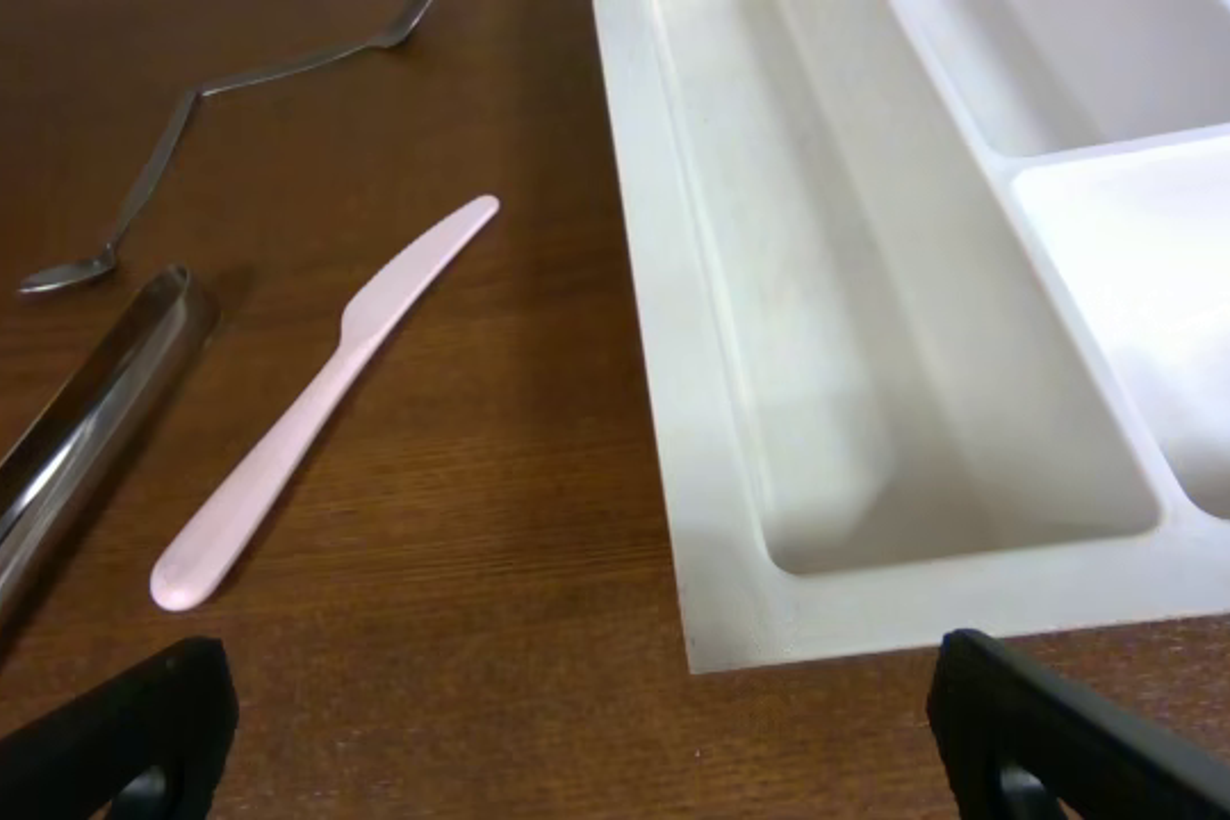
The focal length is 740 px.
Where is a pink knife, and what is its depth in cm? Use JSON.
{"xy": [208, 545], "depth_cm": 21.8}
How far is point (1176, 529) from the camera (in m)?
0.142
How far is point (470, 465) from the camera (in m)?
0.223
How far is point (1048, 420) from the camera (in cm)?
17.3
